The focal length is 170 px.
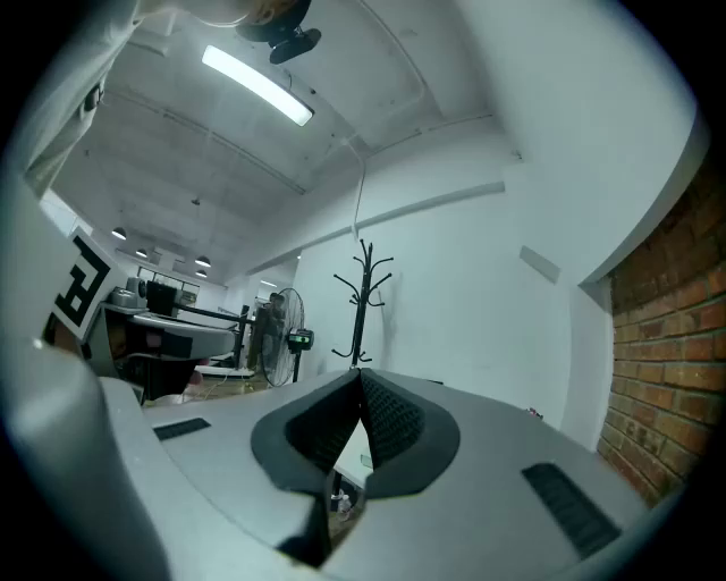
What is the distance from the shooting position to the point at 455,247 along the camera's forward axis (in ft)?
3.20

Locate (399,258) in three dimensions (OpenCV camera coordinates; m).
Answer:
(0.271, -0.209, 1.215)

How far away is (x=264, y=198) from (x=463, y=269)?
12.394ft

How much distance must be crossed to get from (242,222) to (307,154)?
2.95m

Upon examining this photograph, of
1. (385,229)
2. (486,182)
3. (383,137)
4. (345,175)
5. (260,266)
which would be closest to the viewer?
(486,182)

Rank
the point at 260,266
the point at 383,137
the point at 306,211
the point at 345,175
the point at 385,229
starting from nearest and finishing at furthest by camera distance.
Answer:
the point at 385,229
the point at 383,137
the point at 345,175
the point at 306,211
the point at 260,266

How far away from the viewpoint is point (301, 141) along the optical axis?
1.81 meters

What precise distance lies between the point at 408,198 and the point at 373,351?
1181mm

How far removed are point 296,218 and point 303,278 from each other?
1.23m

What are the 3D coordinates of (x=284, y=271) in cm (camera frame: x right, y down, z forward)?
(-144.6, -28.2, 301.0)

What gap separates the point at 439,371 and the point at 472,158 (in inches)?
57.86

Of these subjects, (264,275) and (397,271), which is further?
(264,275)

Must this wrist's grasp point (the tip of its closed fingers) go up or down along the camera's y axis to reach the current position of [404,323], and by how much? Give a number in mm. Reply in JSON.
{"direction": "down", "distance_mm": 180}

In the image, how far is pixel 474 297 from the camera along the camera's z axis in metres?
0.83

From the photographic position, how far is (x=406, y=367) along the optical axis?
37.64 inches

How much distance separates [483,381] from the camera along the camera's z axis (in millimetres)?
681

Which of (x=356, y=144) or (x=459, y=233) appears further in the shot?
(x=356, y=144)

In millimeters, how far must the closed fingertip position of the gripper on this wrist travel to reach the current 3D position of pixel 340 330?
1314

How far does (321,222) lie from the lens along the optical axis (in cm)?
199.8

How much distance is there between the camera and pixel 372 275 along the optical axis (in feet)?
4.36

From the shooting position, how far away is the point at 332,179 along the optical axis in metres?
2.21

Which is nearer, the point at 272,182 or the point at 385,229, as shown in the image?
the point at 385,229

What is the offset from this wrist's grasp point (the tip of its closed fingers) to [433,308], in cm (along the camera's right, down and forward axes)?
(42.8, 7.1, 85.8)

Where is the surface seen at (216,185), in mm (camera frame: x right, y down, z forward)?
(-2911, -2023, 2500)

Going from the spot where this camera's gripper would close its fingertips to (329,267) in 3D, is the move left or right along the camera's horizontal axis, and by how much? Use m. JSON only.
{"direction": "left", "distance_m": 0.327}

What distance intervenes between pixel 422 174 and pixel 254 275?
4.27m

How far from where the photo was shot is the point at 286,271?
2.96m
